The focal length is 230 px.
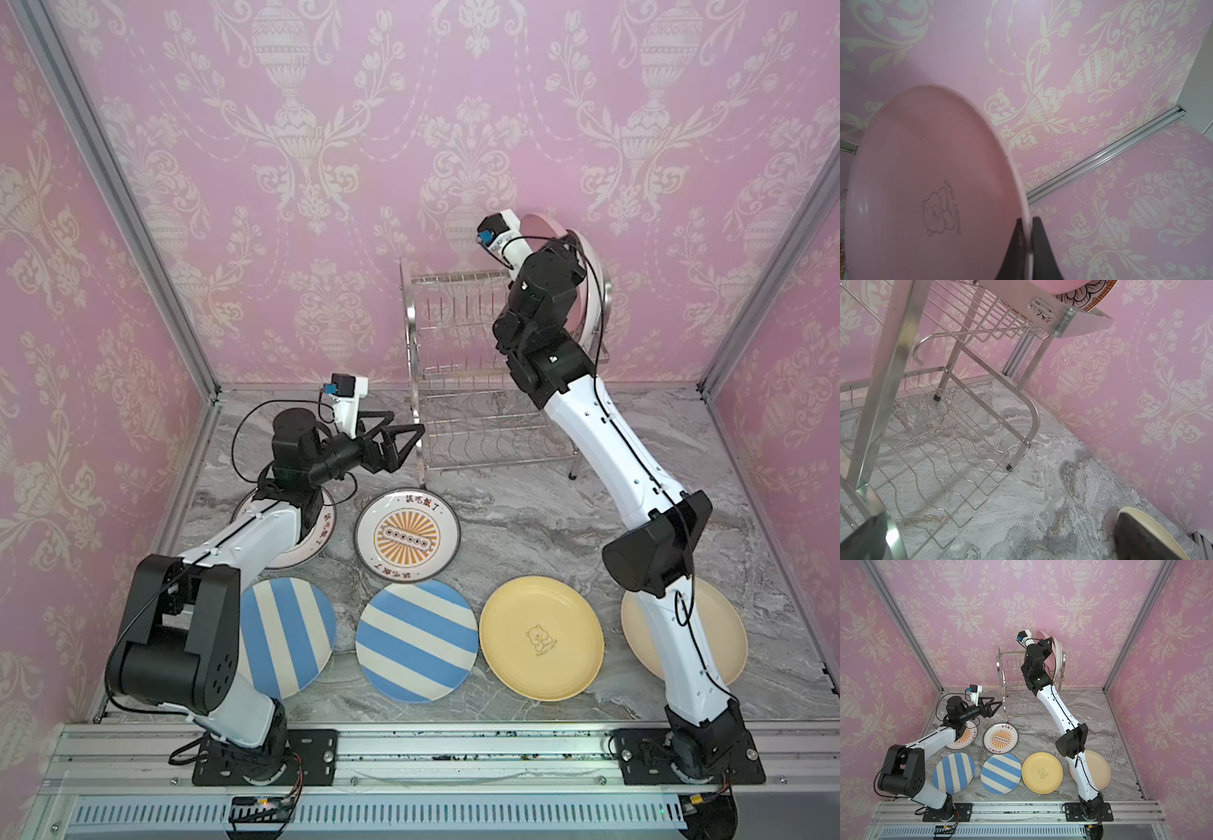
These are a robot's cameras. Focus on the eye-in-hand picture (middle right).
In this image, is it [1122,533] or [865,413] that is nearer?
[1122,533]

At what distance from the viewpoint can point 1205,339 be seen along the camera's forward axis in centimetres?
64.0

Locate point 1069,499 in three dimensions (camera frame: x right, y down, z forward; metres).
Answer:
(0.089, 0.159, 0.554)

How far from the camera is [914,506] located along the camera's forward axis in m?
0.34

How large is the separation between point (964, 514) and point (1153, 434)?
1.990ft

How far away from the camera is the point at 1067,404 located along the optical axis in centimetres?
84.5

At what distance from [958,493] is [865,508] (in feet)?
0.79

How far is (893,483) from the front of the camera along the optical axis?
0.35 meters

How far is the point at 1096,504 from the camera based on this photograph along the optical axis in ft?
1.96

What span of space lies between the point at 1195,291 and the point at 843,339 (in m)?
0.80

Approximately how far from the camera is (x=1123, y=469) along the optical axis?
81.7 centimetres

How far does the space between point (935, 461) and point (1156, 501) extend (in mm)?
688

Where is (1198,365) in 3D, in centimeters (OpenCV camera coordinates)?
(44.5, -13.9, 66.1)

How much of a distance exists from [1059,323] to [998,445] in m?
0.47

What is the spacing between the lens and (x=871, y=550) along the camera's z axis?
0.272 feet

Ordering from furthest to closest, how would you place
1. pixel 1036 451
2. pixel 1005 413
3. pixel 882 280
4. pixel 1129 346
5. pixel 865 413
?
pixel 1129 346
pixel 1005 413
pixel 1036 451
pixel 882 280
pixel 865 413

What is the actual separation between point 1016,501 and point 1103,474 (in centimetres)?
34.4

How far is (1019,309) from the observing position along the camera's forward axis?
0.10 metres

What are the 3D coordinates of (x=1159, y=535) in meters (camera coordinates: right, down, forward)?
(0.298, 0.242, 0.607)

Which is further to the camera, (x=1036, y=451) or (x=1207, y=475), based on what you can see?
(x=1207, y=475)

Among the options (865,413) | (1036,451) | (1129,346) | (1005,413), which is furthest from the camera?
(1129,346)

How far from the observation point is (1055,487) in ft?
1.83

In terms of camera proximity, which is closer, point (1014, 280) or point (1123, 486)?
point (1014, 280)
